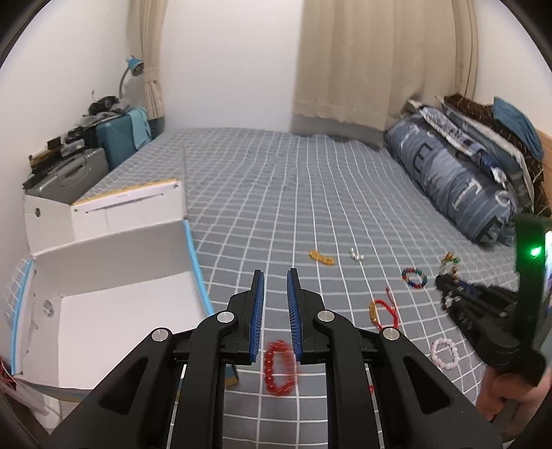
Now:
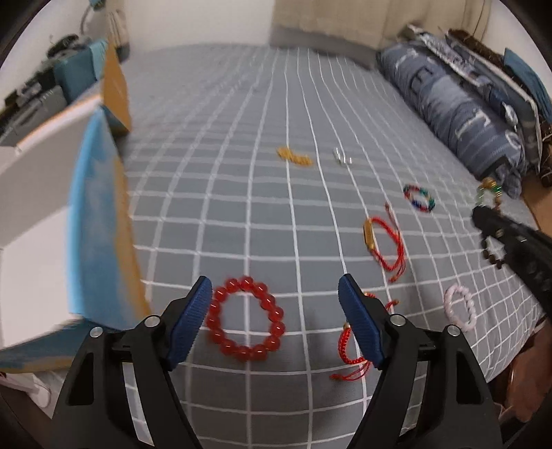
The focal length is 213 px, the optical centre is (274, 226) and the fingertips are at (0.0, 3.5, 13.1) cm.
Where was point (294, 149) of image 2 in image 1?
[321, 251]
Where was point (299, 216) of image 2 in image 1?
[326, 303]
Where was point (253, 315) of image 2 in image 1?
[289, 365]
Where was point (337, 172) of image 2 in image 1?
[353, 267]
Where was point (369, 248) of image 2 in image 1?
[373, 320]
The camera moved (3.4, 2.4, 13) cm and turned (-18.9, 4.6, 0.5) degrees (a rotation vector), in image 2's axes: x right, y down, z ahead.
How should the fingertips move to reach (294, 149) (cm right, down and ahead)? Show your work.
Same point in image 1: (321, 251)
Lens distortion: too large to triangulate
Depth by eye ≈ 32.7 cm
Right of the camera ≈ 3.3 cm
Down from the camera ≈ -12.5 cm
Offset = (right, down, depth) - fingertips = (3.3, -12.5, 32.7) - (0.0, 3.5, 13.1) = (3.3, -16.0, 19.6) cm
Between the fingers? no
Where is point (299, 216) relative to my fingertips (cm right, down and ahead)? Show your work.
Same point in image 1: (326, 303)
Lens distortion: too large to triangulate
Depth by eye ≈ 24.2 cm
Right of the camera = (x - centre x) * depth / focal length = (299 - 274) * 24.2 / 213 = 2.8 cm
Down from the camera = (y - centre y) * depth / focal length = (216 - 226) * 24.2 / 213 = -1.1 cm
Offset = (right, down, depth) - fingertips = (2.8, -1.1, 24.2) - (0.0, 3.5, 13.1) = (2.8, -4.6, 11.1) cm
Between the fingers? no
